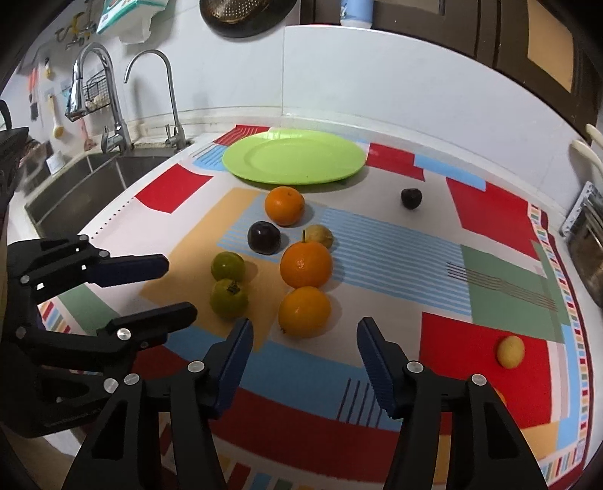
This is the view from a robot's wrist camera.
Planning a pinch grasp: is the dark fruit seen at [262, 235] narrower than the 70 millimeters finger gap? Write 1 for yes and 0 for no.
1

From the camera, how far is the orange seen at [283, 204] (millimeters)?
218

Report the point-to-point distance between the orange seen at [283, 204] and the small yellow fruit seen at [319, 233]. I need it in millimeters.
48

